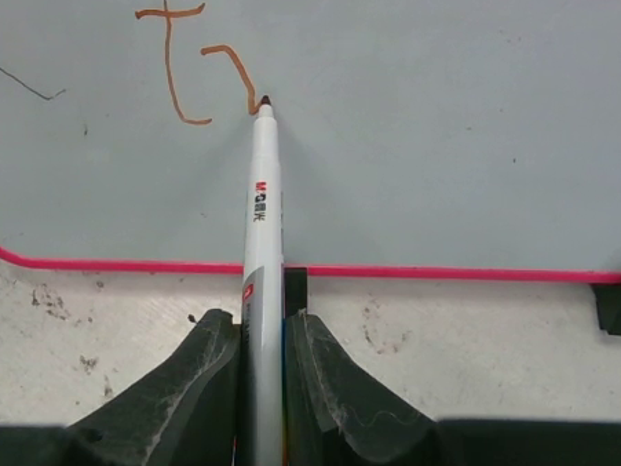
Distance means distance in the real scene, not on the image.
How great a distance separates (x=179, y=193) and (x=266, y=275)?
9.6 cm

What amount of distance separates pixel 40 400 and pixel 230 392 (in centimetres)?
18.4

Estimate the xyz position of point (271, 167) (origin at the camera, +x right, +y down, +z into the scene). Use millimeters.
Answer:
(-11, -19, 173)

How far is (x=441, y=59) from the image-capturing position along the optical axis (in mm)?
194

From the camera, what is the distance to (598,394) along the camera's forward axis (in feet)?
0.850

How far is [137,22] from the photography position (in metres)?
0.186

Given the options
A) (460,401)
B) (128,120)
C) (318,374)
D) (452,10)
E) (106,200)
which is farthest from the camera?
(460,401)

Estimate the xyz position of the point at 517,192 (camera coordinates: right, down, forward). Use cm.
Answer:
(7.6, -1.5, 22.7)

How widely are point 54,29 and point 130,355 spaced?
0.456 ft

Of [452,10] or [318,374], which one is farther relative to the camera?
[452,10]

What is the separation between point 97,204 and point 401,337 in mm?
141

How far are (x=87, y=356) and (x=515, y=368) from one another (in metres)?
0.188

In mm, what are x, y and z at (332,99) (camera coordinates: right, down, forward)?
(7, -44, 203)

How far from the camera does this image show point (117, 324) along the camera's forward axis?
264 millimetres

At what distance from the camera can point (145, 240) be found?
24.3cm

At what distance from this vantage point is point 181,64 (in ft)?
0.639

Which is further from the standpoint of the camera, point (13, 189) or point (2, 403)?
point (2, 403)

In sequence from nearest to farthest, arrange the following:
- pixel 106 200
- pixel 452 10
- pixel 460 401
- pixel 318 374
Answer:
pixel 318 374, pixel 452 10, pixel 106 200, pixel 460 401

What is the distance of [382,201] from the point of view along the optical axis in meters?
0.230

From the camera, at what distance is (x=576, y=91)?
20.1 centimetres

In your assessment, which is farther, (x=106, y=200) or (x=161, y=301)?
(x=161, y=301)

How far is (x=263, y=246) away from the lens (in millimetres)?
150

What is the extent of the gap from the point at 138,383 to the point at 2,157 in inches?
6.34
